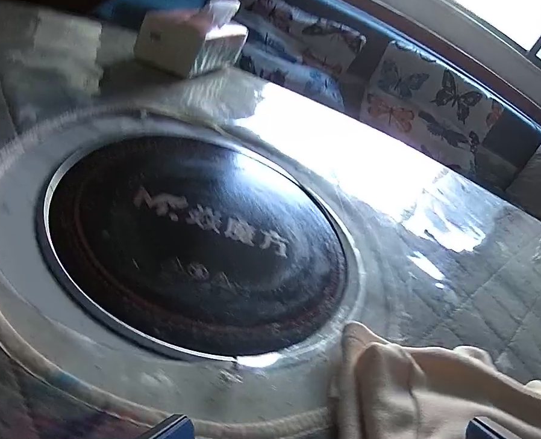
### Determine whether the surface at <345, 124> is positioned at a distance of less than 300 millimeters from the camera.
no

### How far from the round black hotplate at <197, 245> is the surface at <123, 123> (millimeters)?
154 millimeters

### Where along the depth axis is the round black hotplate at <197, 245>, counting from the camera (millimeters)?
289 millimeters

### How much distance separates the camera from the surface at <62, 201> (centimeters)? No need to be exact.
27 centimeters

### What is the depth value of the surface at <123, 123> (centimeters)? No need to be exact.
37 centimeters

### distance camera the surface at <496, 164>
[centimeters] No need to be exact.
198 centimeters

